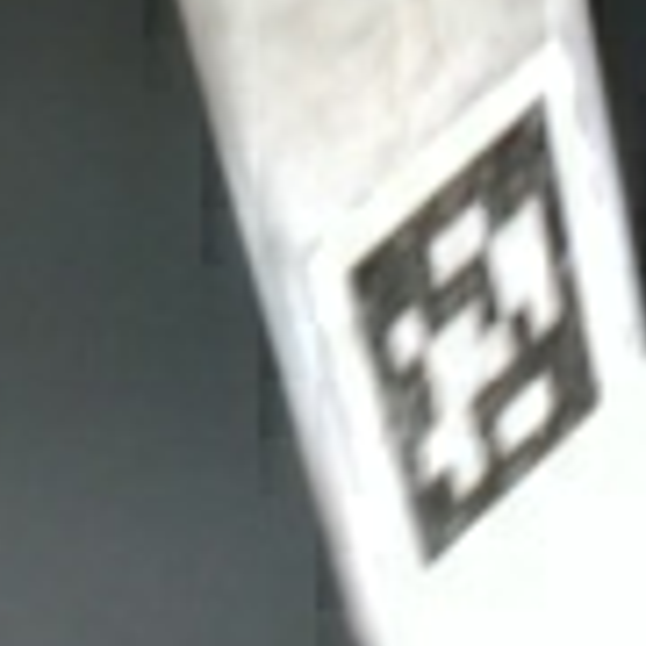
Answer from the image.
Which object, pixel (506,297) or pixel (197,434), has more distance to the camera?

The more distant is pixel (197,434).

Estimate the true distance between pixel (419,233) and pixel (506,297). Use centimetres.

Estimated: 0.9 centimetres.

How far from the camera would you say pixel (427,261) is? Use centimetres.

9.7 centimetres or so.

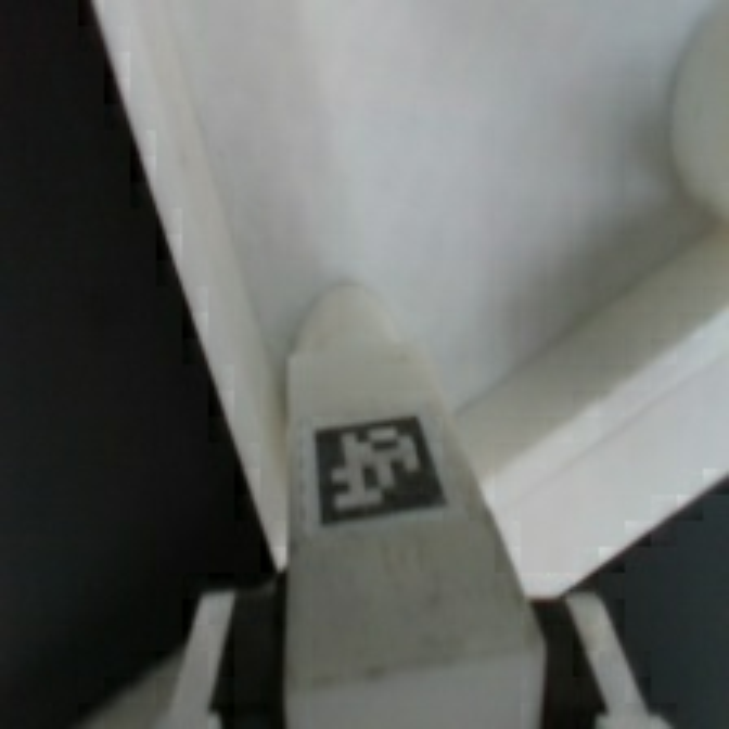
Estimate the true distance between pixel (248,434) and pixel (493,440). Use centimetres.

Estimated: 6.5 centimetres.

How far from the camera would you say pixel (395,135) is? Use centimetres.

14.0 centimetres or so.

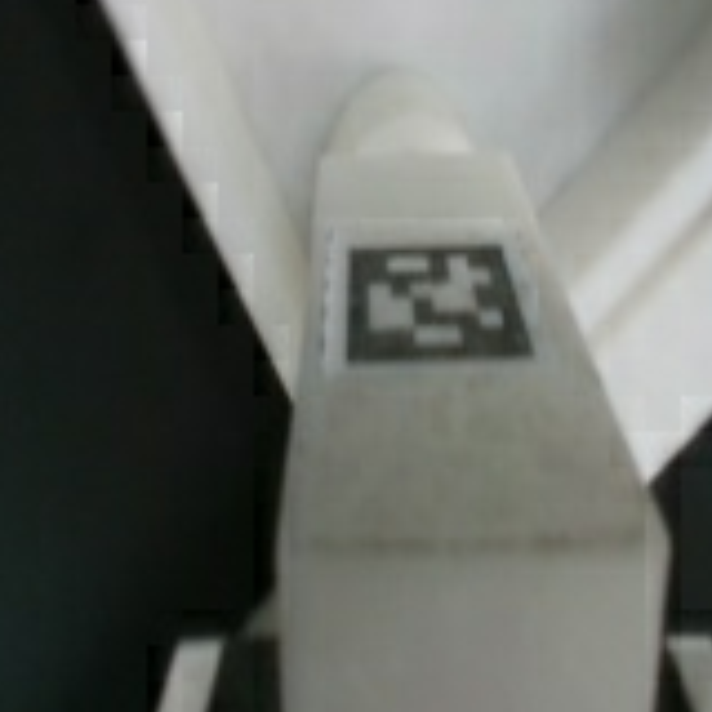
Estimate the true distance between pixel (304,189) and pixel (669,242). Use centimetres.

Estimated: 7.3 centimetres.

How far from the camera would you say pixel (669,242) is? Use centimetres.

12.8 centimetres or so.

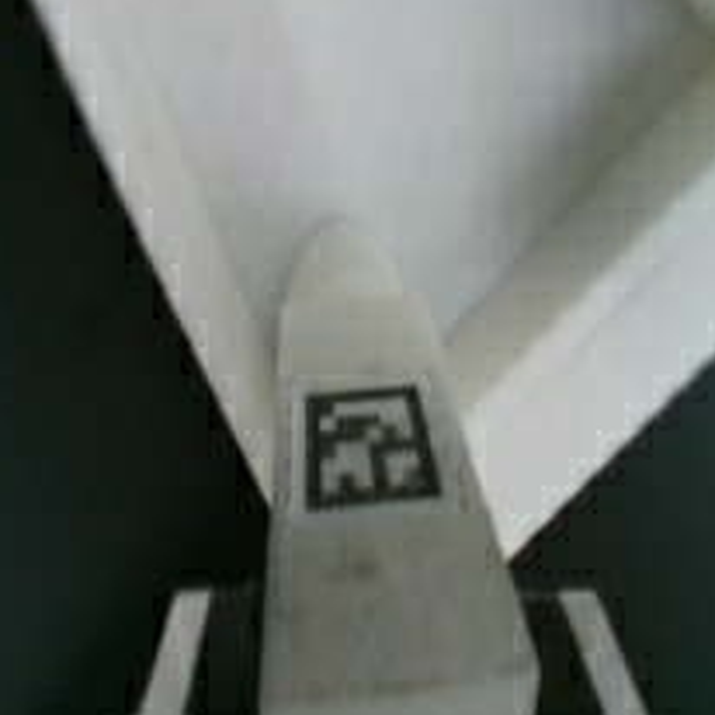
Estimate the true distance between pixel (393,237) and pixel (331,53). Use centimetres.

Estimated: 3.2 centimetres.

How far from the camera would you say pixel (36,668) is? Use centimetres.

16.8 centimetres or so.

